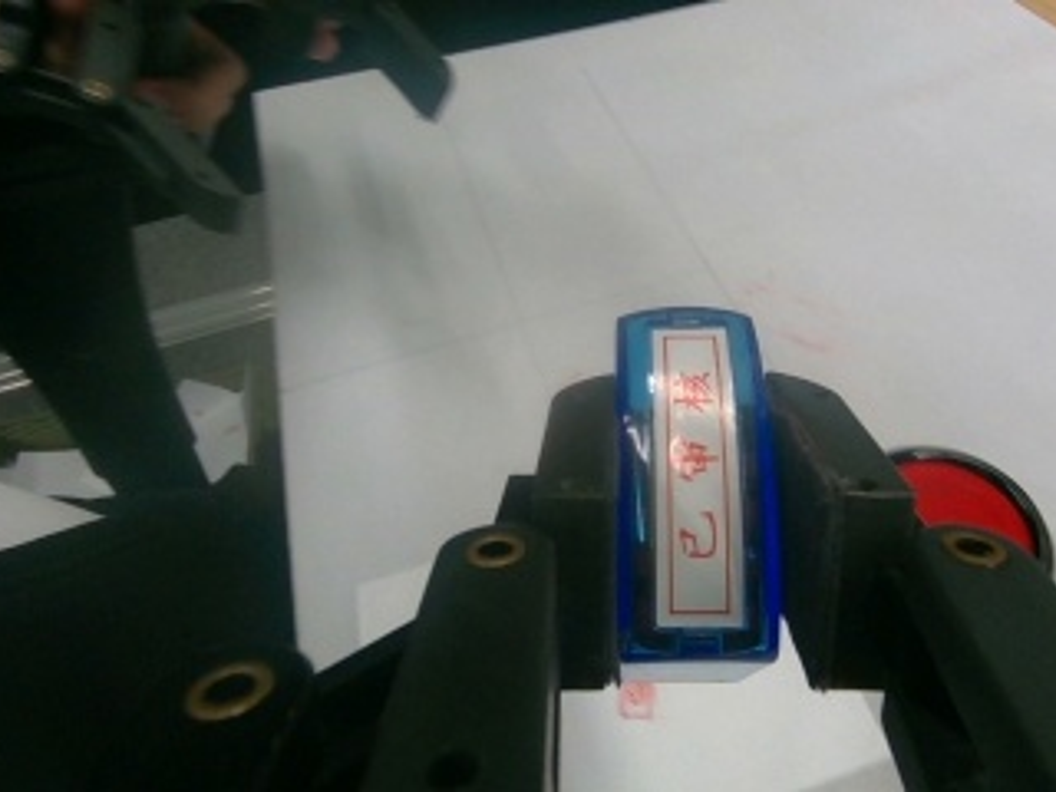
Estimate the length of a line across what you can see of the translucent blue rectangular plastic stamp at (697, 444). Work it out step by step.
Actual size ≈ 4.6 cm
Edges: (697, 308), (697, 678)
Apparent size = 678 − 308 = 370 px
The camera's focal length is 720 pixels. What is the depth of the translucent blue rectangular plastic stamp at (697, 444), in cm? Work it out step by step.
Depth = focal length × actual size ÷ apparent size = 720 × 4.6 ÷ 370 = 9.0 cm
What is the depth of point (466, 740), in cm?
4.9
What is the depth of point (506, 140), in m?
0.408
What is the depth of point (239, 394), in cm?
106.0
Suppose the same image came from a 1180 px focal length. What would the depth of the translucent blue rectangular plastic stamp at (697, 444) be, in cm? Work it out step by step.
Depth = focal length × actual size ÷ apparent size = 1180 × 4.6 ÷ 370 = 14.7 cm
